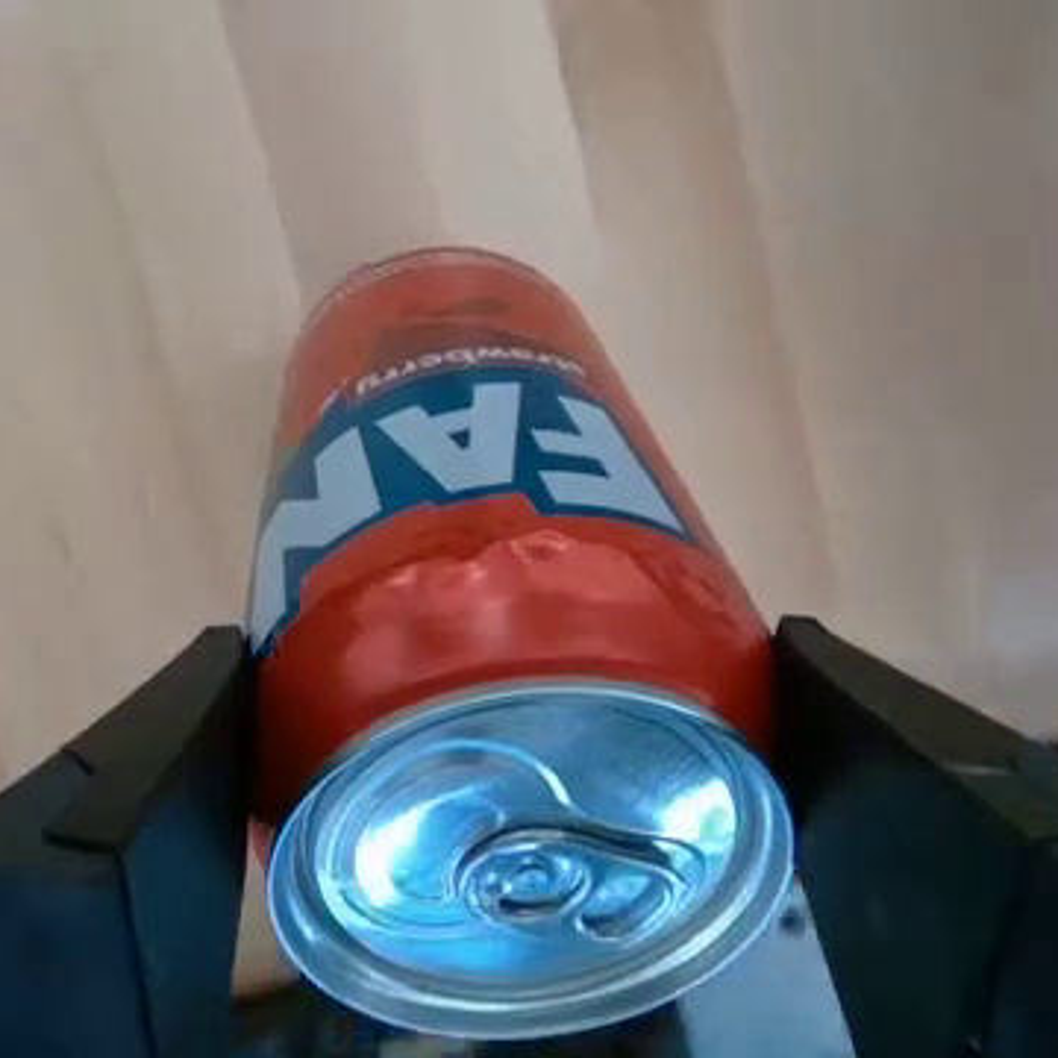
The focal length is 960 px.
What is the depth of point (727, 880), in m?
0.093
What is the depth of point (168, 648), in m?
0.310
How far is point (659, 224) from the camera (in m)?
0.294
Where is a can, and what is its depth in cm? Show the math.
Position in the image: (518, 797)
Edges: (259, 668), (752, 611)
Span in pixels = sqrt((752 - 259)**2 + (668 - 611)**2) = 496 px
Physical span ~ 4.9 cm
Depth = focal length * physical span / span in pixels = 960 * 4.9 / 496 = 9.5 cm
